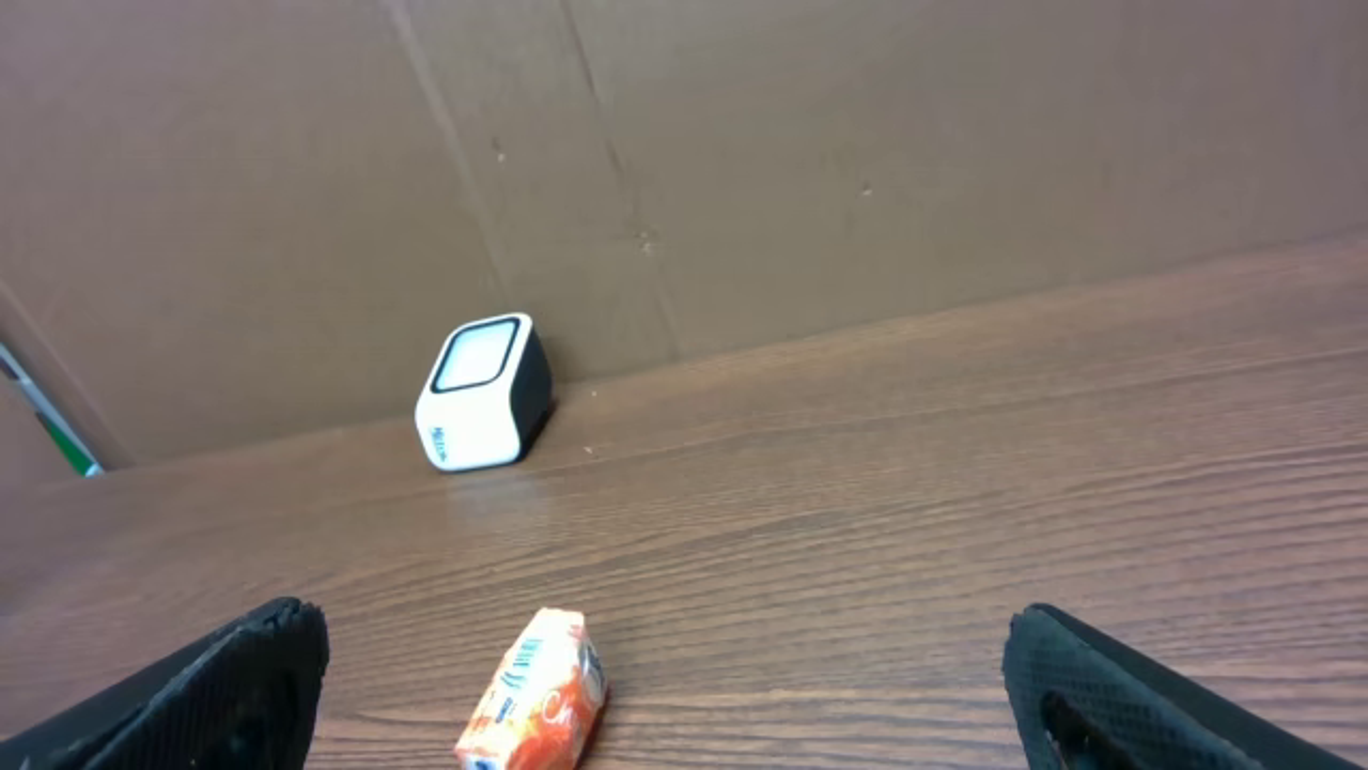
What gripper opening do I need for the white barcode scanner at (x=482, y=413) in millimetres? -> 117
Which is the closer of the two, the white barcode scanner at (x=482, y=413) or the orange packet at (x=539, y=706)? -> orange packet
